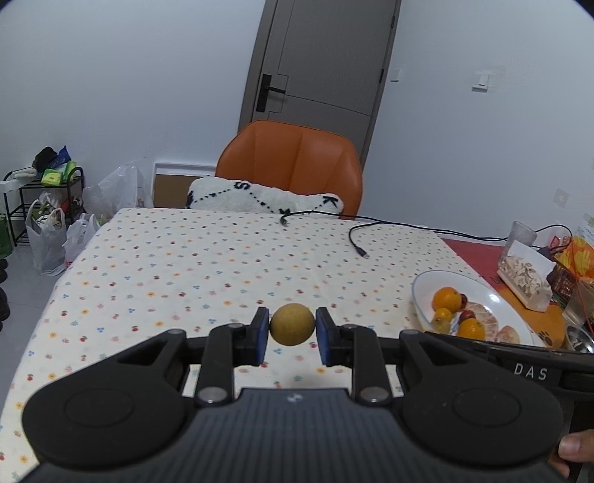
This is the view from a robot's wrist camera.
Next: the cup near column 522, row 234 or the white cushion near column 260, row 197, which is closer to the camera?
the cup
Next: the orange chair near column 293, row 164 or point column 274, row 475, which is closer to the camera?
point column 274, row 475
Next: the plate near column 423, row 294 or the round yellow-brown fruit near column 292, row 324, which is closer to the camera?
the round yellow-brown fruit
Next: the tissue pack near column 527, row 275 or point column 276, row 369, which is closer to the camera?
point column 276, row 369
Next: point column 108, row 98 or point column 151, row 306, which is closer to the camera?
point column 151, row 306
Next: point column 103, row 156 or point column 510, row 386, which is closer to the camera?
point column 510, row 386
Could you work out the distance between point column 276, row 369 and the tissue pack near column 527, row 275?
0.551 m
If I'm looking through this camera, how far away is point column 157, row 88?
1.277 m
